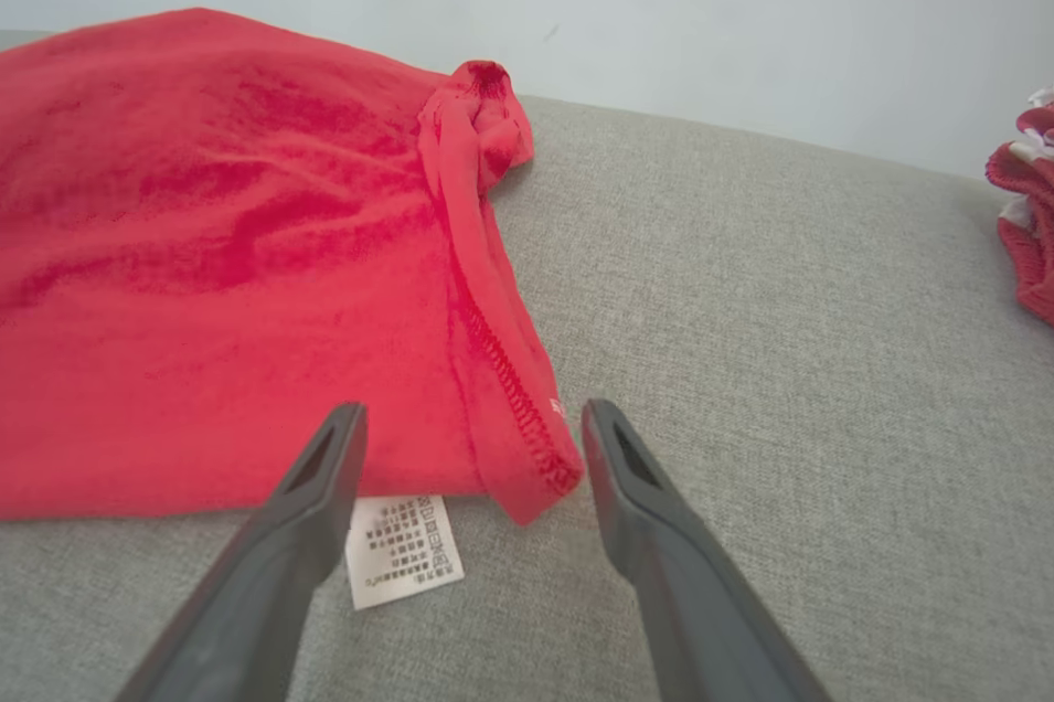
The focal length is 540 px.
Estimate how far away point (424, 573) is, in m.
0.129
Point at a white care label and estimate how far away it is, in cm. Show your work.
Pixel: (403, 546)
Edge pixels: (383, 498), (410, 596)
Size in the image = sqrt((410 - 383)**2 + (596 - 498)**2) = 102 px
True size ~ 2.6 cm
Distance from the camera = focal length * true size / size in the image = 540 * 2.6 / 102 = 13.8 cm
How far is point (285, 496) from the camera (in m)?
0.086
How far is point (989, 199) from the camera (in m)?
0.272
